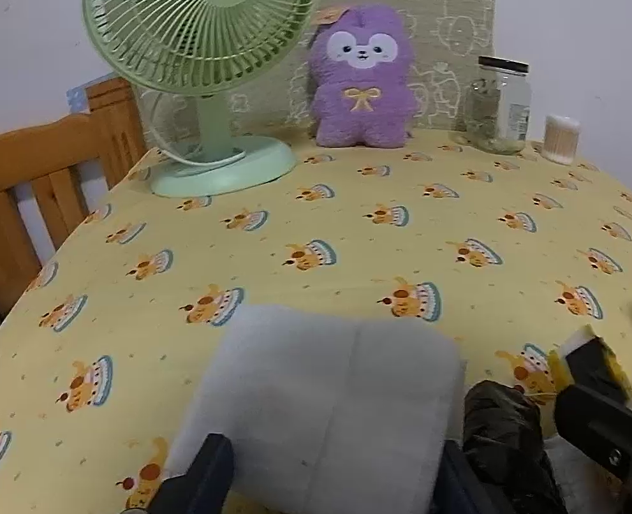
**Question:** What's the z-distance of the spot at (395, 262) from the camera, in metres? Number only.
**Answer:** 0.26

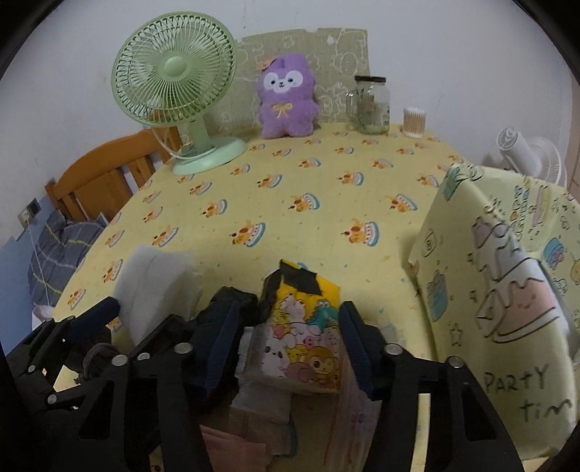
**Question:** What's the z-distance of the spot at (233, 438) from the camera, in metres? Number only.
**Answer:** 0.08

